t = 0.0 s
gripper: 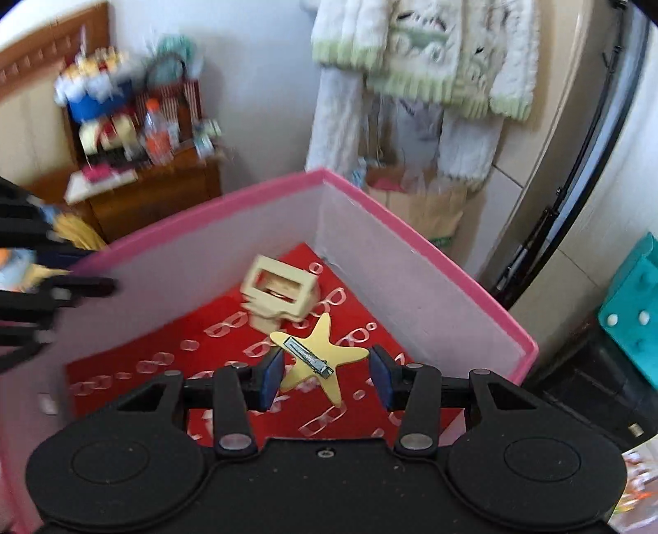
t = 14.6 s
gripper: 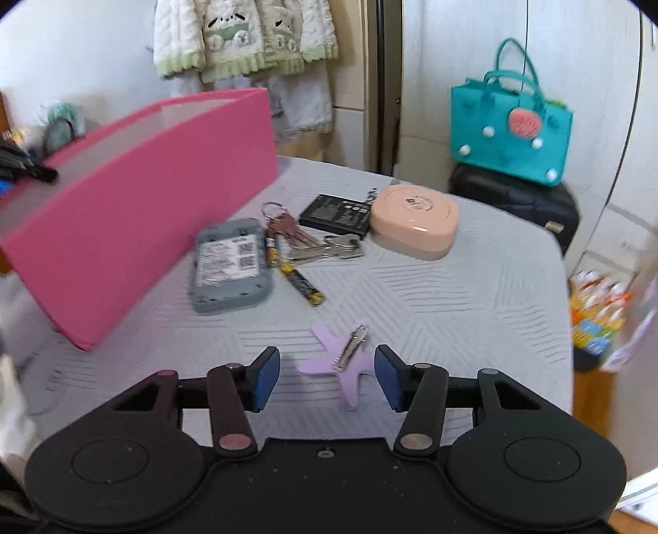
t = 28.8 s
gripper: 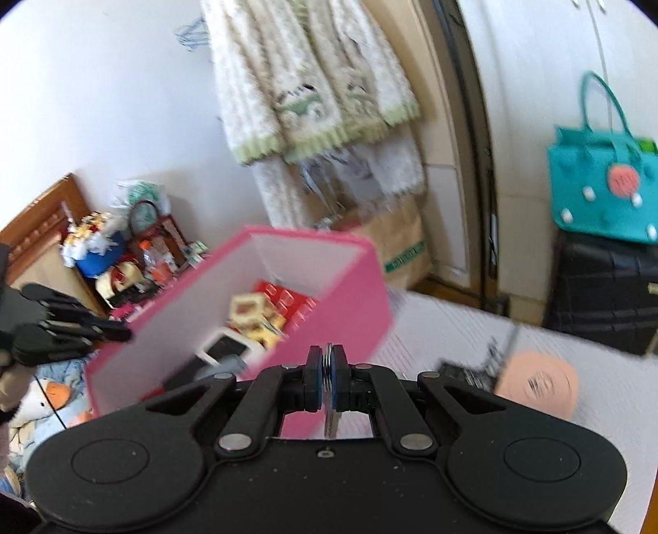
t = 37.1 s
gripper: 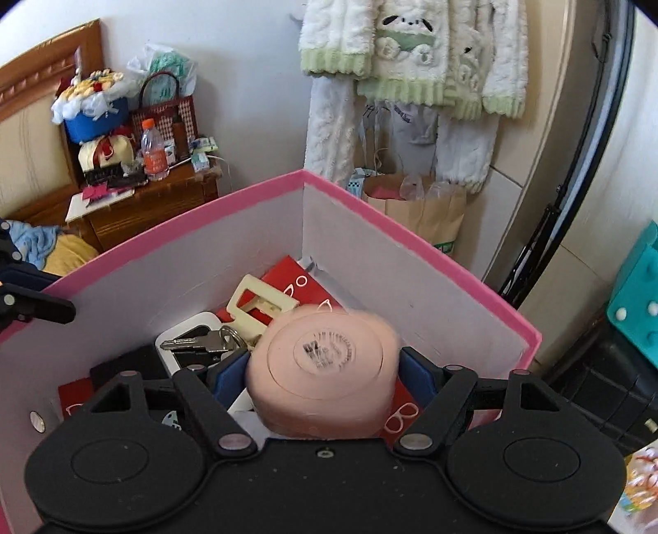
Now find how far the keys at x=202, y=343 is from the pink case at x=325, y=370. 0.135 metres
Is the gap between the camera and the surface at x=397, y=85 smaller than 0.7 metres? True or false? true
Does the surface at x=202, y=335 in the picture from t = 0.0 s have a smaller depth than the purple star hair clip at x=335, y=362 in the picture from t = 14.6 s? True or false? false
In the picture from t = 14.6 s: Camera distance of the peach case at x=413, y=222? 0.228 metres
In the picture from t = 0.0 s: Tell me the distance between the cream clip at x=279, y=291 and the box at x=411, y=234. 0.108 metres
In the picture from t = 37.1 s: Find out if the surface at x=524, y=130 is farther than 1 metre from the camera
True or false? false
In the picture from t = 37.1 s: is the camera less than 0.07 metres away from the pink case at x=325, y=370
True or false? false
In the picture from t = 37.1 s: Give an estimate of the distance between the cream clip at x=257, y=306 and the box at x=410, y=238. 0.122 metres
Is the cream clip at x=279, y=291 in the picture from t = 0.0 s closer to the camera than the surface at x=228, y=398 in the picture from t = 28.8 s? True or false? false
